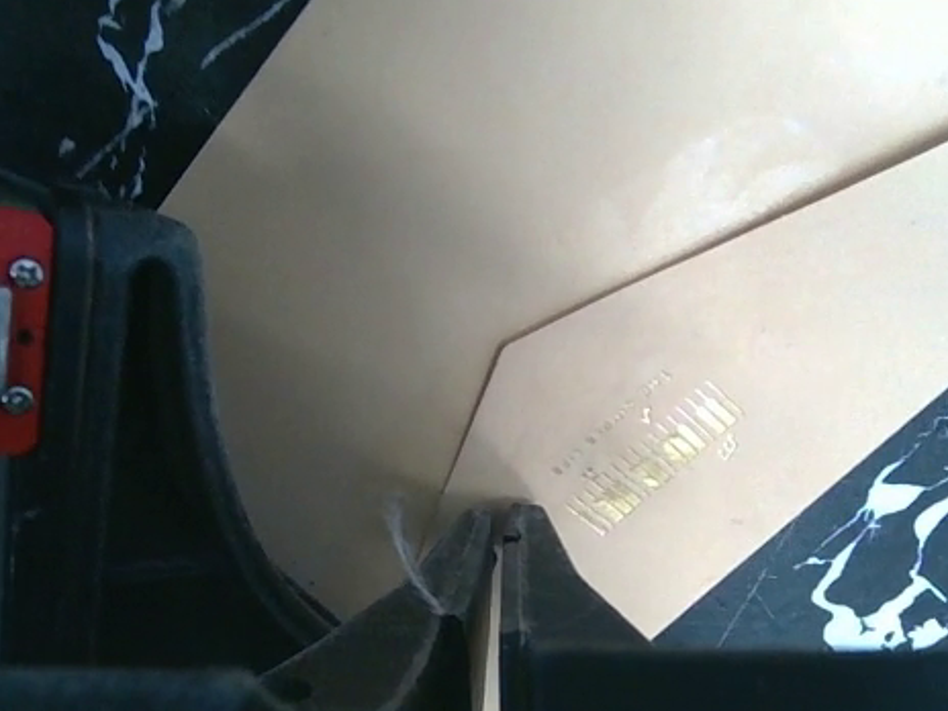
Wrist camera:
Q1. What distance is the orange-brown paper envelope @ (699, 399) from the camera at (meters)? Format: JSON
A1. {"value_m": 0.142}

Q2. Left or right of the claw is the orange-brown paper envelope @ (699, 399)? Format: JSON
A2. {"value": "right"}

